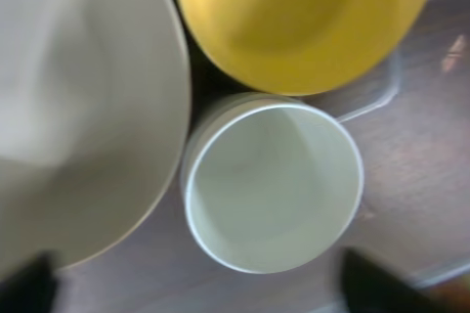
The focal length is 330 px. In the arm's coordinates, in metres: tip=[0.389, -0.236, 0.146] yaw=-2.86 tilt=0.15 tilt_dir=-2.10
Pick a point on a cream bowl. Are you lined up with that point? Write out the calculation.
Cream bowl: at (6, 117)
Where the gripper would land: (178, 121)
Gap right in the picture ~ -0.101 m
Gap up in the picture ~ 0.014 m
Picture right, in the arm's axes = (cos(yaw), sin(yaw)) = (cos(-2.86), sin(-2.86)) = (-0.961, -0.278)
Picture up, in the arm's axes = (-sin(yaw), cos(yaw)) = (0.278, -0.961)
Move = gap right * picture right + gap up * picture up = -0.101 * (-0.961, -0.278) + 0.014 * (0.278, -0.961) = (0.101, 0.015) m
Target = tip + move = (0.389, -0.236) + (0.101, 0.015) = (0.490, -0.221) m
Distance to move = sqrt(0.101**2 + 0.015**2) = 0.102 m
Lined up (within 0.02 m)? 0.102 >= 0.02, so no
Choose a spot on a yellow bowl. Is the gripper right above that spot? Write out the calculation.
Yellow bowl: at (303, 14)
Where the gripper would land: (178, 121)
Gap right in the picture ~ 0.073 m
Gap up in the picture ~ 0.072 m
Picture right, in the arm's axes = (cos(yaw), sin(yaw)) = (cos(-2.86), sin(-2.86)) = (-0.961, -0.278)
Picture up, in the arm's axes = (-sin(yaw), cos(yaw)) = (0.278, -0.961)
Move = gap right * picture right + gap up * picture up = 0.073 * (-0.961, -0.278) + 0.072 * (0.278, -0.961) = (-0.050, -0.089) m
Target = tip + move = (0.389, -0.236) + (-0.050, -0.089) = (0.339, -0.325) m
Distance to move = sqrt((-0.050)**2 + (-0.089)**2) = 0.102 m
Lined up (within 0.02 m)? 0.102 >= 0.02, so no
